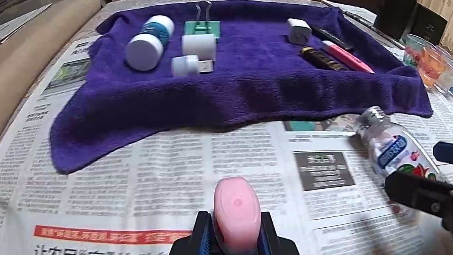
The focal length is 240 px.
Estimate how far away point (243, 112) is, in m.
0.171
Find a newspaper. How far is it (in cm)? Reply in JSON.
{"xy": [43, 229], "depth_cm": 11.4}
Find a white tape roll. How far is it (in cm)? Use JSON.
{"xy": [201, 44], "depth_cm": 20.8}
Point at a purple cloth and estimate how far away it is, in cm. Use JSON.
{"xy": [261, 80], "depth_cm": 16.1}
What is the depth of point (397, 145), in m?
0.139
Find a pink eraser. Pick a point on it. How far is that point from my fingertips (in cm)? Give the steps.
Where the fingertips would meet: pixel (232, 221), depth ≈ 13.1 cm
Pink eraser: pixel (235, 201), depth ≈ 9.8 cm
Forward = object depth - fingertip depth = 9.8 - 13.1 = -3.3 cm
Right of the fingertips ≈ 0.1 cm
Down from the fingertips ≈ -1.7 cm
Straight-line distance = √(forward² + right² + down²) = √((-3.3)² + 0.1² + (-1.7)²) = 3.7 cm
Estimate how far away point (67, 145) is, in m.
0.146
